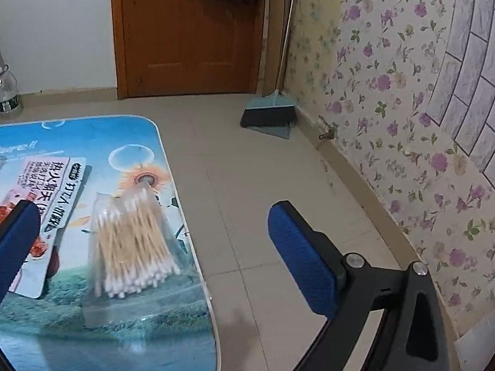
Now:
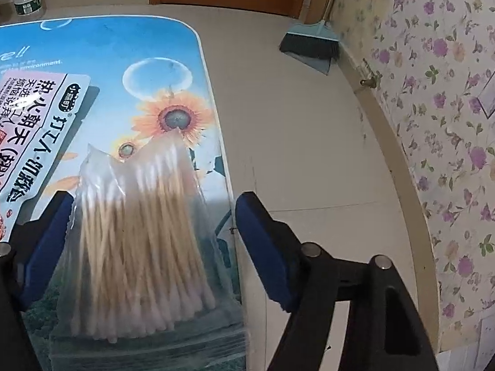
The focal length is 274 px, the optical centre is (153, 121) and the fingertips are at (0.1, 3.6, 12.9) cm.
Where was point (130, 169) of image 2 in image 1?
[120, 201]
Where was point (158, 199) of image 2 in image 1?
[139, 217]
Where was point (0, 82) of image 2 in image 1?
[22, 164]
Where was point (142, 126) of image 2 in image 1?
[125, 186]
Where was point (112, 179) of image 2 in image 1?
[111, 208]
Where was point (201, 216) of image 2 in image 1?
[166, 227]
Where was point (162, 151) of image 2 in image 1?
[138, 193]
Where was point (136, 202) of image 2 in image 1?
[126, 219]
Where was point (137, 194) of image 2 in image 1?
[126, 215]
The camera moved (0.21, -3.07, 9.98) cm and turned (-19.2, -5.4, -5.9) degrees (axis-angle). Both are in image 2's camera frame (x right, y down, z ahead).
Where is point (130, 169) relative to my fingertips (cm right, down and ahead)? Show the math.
Same point in image 1: (120, 201)
Lens distortion: too large to triangulate
Depth by eye ≈ 11.7 cm
Right of the camera = (x − centre x) × depth / focal length = (130 − 153) × 11.7 / 274 = -1.0 cm
Down from the camera = (y − centre y) × depth / focal length = (169 − 121) × 11.7 / 274 = 2.0 cm
From the fingertips = (right, down, depth) − fingertips = (-1.0, 2.0, 11.7) − (0.1, 3.6, 12.9) = (-1.1, -1.6, -1.2) cm
Between the fingers? no
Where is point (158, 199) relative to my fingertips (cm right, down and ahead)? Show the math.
Same point in image 1: (139, 217)
Lens distortion: small
With the camera's turn undone = (139, 217) rotated by (19.2, 5.4, 5.9) degrees = (160, 121)
Disparity in y = 121 − 199 = -78 px
Pixels from centre = 121 − 121 = 0 px
Depth = (focal length × move down − pixels from centre × move ahead) / disparity = (274 × (-3.07) − 0 × 9.98) / (-78) = (-841.18 − 0) / (-78) = -841.18 / (-78) = 10.8 cm
Right of the camera = (x − centre x) × depth / focal length = (158 − 153) × 10.8 / 274 = 0.2 cm
Down from the camera = (y − centre y) × depth / focal length = (199 − 121) × 10.8 / 274 = 3.1 cm
From the fingertips = (right, down, depth) − fingertips = (0.2, 3.1, 10.8) − (0.1, 3.6, 12.9) = (0.1, -0.5, -2.1) cm
Between the fingers? maybe
